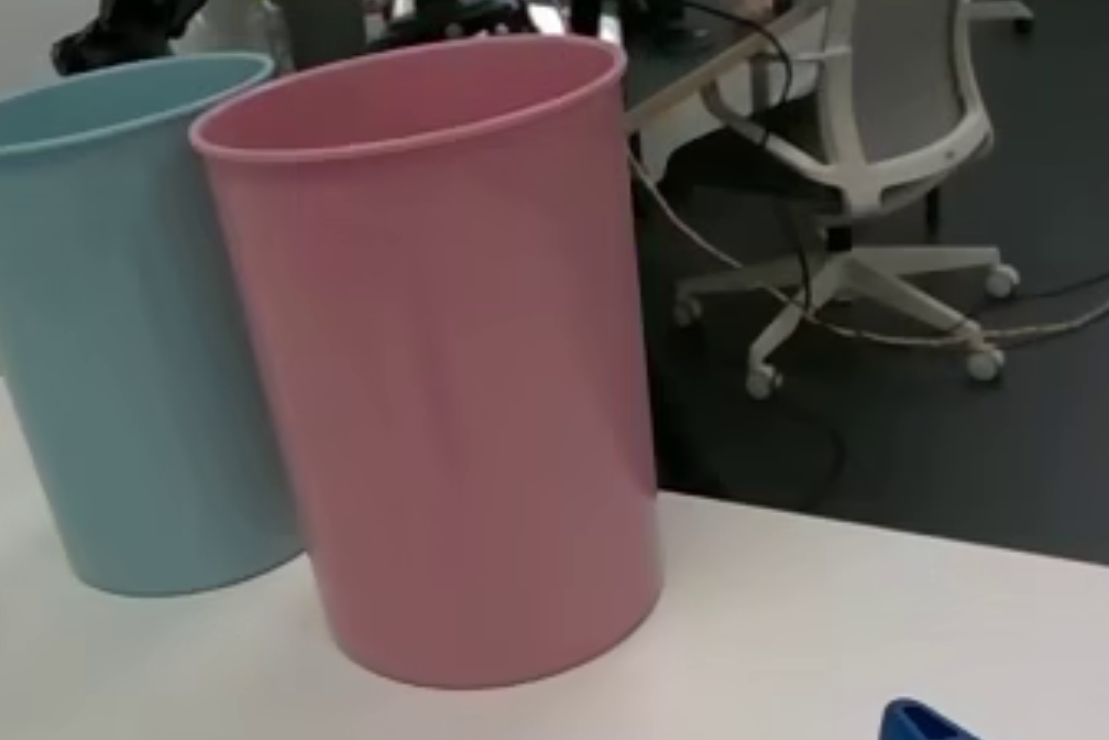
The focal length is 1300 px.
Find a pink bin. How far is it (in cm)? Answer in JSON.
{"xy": [443, 305], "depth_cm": 43.9}
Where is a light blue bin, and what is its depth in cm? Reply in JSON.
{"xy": [97, 256], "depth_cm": 53.8}
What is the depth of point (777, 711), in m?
0.466
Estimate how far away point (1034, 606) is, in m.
0.492
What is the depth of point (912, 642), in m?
0.487
